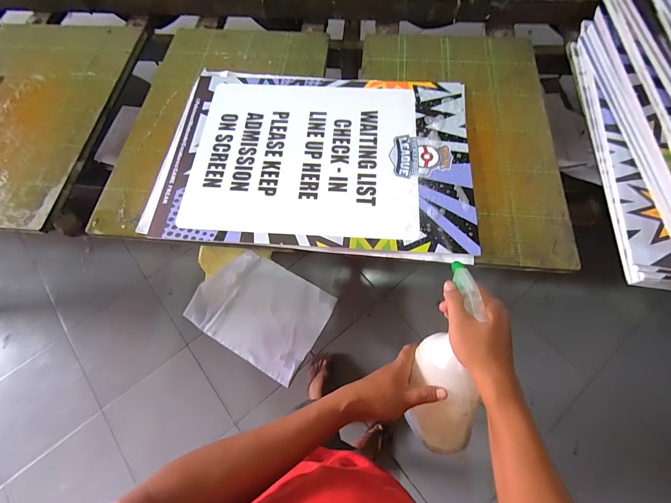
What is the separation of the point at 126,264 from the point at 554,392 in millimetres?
1953

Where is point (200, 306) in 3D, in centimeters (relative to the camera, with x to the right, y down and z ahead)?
(-61.1, 25.1, 144.8)

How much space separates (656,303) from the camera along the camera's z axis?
1.351m

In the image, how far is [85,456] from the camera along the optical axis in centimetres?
124.1

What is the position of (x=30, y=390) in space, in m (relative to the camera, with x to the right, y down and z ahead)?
(-1.221, 0.557, 1.277)

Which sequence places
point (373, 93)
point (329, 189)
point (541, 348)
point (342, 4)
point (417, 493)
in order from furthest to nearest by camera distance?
point (541, 348), point (417, 493), point (342, 4), point (373, 93), point (329, 189)

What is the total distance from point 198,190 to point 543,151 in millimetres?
677

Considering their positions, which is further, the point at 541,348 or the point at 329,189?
the point at 541,348

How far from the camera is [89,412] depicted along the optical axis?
4.248 ft

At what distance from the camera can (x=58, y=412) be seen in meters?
1.280

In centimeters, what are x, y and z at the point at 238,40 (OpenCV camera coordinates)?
(-23.7, -51.6, 78.0)

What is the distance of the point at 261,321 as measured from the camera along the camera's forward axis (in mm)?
1427

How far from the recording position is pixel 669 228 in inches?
19.64

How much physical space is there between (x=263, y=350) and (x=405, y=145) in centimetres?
108.0

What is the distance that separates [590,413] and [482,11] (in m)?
1.405

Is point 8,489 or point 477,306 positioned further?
point 8,489

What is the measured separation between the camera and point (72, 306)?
4.832 feet

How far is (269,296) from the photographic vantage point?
1.449 metres

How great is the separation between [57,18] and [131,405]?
135.1 cm

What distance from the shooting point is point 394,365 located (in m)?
0.436

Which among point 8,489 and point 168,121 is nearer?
point 168,121

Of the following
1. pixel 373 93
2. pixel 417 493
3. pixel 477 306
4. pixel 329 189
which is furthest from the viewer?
pixel 417 493

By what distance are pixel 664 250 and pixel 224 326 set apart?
4.648 feet
